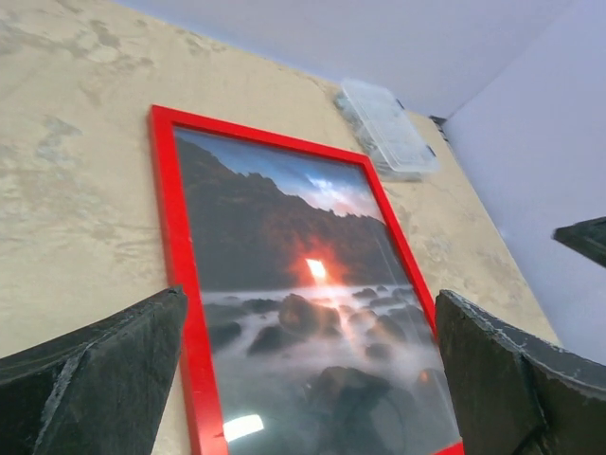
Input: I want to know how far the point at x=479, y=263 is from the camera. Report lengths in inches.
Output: 27.1 in
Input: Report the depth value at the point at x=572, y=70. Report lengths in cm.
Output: 76.7 cm
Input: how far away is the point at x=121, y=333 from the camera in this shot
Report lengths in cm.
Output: 10.3 cm
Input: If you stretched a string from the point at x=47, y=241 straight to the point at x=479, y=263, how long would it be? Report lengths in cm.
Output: 62.3 cm
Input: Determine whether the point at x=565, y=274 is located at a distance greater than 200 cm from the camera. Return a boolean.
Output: False
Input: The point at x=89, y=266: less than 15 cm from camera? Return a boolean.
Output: False
